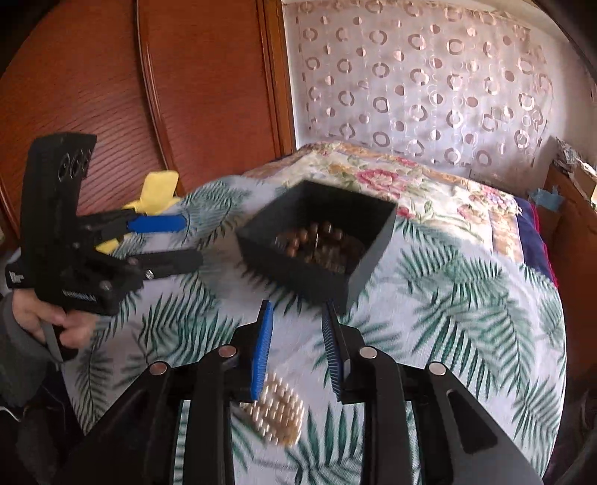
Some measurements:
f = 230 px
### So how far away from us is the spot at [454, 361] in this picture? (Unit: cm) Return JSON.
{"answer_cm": 15}

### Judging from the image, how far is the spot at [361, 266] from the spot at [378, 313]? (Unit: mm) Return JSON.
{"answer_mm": 56}

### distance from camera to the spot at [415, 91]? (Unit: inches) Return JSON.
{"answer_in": 52}

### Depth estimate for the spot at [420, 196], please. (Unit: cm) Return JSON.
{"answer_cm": 89}

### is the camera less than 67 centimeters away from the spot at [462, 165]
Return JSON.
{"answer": false}

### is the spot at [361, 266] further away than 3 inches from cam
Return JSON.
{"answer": true}

